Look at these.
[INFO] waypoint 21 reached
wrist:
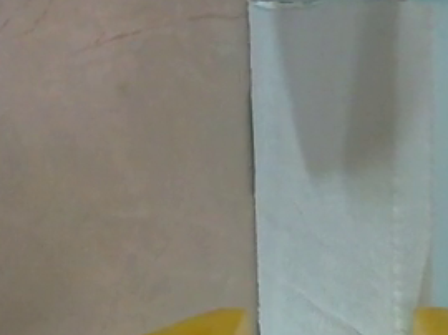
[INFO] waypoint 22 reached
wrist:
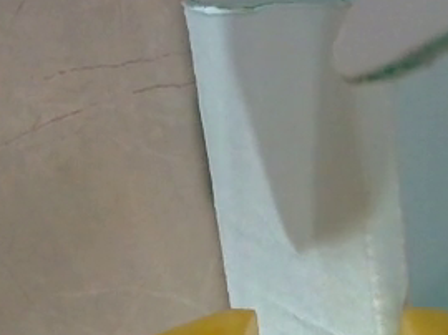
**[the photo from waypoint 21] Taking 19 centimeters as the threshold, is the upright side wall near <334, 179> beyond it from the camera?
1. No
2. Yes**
1

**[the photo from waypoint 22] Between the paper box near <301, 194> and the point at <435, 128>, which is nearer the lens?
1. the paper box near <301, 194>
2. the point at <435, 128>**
1

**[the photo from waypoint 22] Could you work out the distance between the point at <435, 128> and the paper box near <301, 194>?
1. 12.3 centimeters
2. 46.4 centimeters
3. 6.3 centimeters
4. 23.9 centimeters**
3

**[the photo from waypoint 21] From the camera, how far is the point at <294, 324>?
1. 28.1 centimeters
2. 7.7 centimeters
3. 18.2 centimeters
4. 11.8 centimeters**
4

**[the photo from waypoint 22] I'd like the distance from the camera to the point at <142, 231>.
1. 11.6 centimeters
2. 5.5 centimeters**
1

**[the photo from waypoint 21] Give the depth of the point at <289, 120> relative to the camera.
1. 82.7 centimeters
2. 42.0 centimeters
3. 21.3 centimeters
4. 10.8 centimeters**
4

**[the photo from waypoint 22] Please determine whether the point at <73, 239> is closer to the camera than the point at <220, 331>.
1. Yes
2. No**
2

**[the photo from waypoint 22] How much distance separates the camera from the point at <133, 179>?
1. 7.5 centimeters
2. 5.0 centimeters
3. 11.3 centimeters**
3

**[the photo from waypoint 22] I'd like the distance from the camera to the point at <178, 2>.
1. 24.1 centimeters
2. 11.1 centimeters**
2

